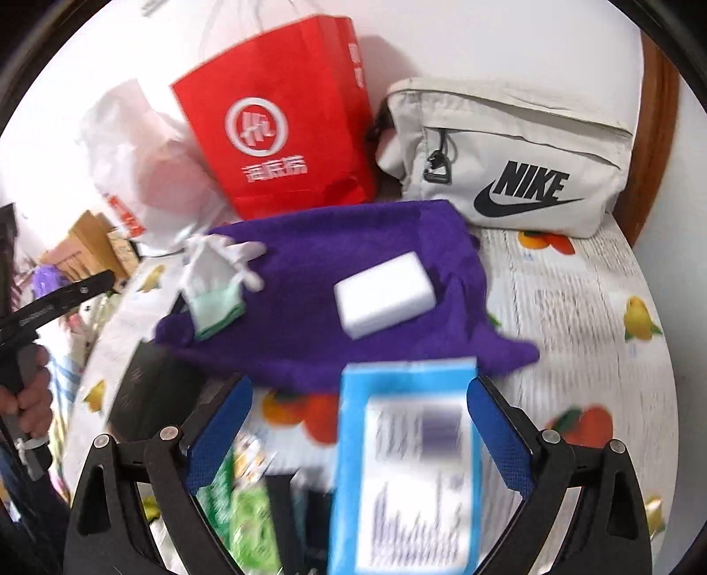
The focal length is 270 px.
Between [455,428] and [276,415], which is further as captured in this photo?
[276,415]

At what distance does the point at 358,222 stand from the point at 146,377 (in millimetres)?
298

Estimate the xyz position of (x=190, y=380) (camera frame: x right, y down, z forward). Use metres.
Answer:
(-0.174, 0.082, 0.232)

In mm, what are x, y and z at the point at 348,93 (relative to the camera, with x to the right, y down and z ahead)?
(-12, -239, 247)

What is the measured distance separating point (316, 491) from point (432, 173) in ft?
1.113

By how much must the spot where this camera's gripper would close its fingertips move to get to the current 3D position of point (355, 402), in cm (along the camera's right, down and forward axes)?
(-0.4, 2.7, 3.4)

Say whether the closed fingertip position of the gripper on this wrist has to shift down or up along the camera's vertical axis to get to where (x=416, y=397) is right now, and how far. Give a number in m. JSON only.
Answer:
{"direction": "down", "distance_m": 0.022}

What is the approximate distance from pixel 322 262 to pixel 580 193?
33.1 centimetres

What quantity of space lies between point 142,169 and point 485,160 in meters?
0.454

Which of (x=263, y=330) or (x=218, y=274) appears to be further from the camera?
(x=218, y=274)

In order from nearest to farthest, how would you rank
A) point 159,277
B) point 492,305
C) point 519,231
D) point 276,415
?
point 276,415
point 492,305
point 519,231
point 159,277

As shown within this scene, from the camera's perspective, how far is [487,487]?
0.157 meters

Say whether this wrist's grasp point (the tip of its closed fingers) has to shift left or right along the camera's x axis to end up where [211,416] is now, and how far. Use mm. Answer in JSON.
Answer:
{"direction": "left", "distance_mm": 49}

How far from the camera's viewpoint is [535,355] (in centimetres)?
18.0

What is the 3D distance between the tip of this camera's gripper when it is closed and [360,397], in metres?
0.042

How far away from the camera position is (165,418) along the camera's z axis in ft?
0.645

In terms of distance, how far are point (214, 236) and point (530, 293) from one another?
375 mm

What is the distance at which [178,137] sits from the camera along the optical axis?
1.202 ft

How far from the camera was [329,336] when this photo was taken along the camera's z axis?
258mm

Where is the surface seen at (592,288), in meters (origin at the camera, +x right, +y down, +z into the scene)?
(0.273, -0.015, 0.232)

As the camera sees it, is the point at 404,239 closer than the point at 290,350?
No

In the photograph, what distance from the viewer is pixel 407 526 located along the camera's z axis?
0.369 ft

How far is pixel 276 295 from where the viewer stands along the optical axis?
0.304m

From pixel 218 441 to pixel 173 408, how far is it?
20.2cm

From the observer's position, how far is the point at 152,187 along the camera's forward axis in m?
0.292

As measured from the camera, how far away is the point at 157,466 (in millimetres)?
47

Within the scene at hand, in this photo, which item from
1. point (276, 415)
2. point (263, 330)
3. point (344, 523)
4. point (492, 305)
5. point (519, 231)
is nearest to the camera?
point (344, 523)
